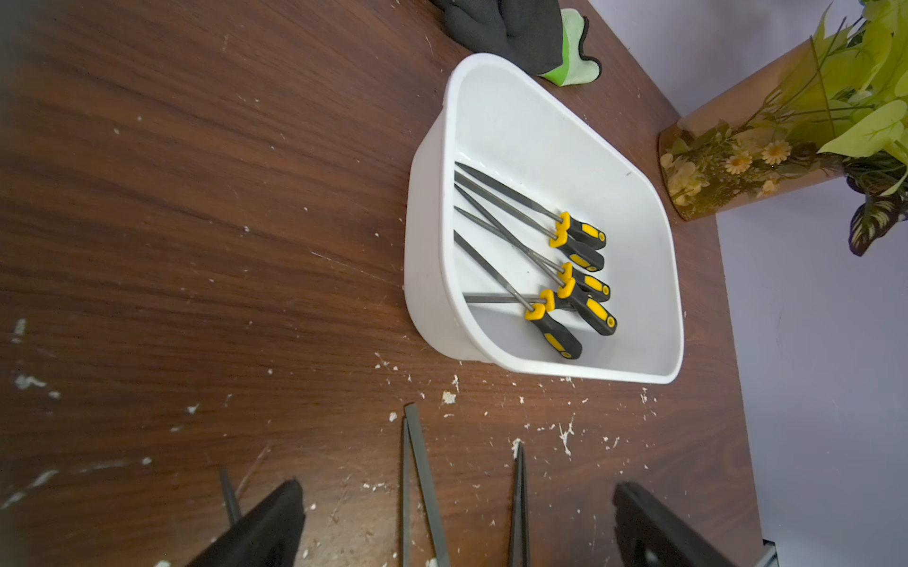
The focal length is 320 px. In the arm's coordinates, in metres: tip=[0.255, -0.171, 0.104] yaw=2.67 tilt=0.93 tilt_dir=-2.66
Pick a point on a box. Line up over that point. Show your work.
Box: at (516, 222)
Going straight down, the gripper lands at: (350, 449)
Offset right in the picture ≈ 0.123 m
Offset up in the picture ≈ 0.153 m
Picture right, in the arm's axes = (cos(yaw), sin(yaw)) = (cos(2.67), sin(2.67)) = (-0.891, 0.454)
Picture up, in the arm's axes = (-sin(yaw), cos(yaw)) = (-0.454, -0.891)
Move = offset right × picture right + offset up × picture up = 0.123 × (-0.891, 0.454) + 0.153 × (-0.454, -0.891) = (-0.179, -0.080) m
Target = tip + move = (0.255, -0.171) + (-0.179, -0.080) = (0.076, -0.251) m
Length of the move = √((-0.179)² + (-0.080)²) = 0.196 m
Lined up before moving (within 0.02 m)? 0.196 ≥ 0.02, so no
